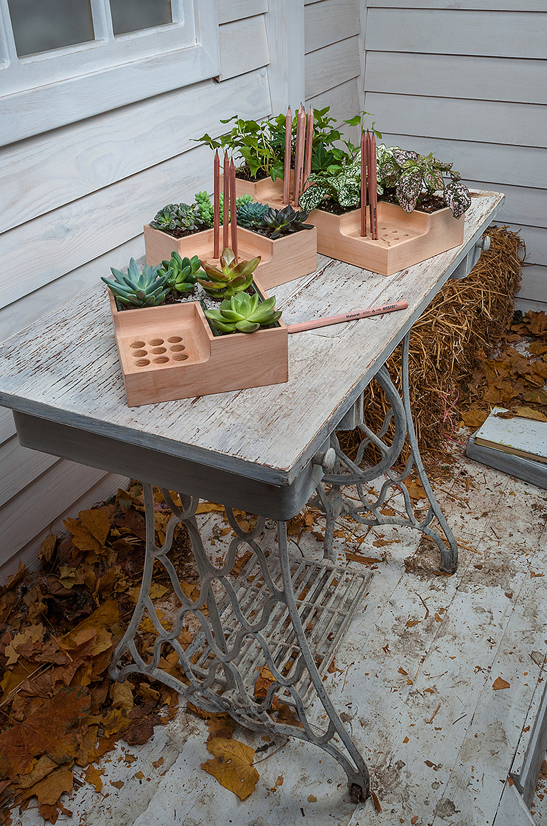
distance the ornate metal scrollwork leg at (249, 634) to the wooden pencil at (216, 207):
0.63 meters
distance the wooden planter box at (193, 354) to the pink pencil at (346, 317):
0.24 meters
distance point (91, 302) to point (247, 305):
0.31 meters
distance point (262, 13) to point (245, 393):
1.09 meters
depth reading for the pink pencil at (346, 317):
1.35 meters
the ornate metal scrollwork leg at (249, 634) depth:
1.45 meters
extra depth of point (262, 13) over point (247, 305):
0.77 meters
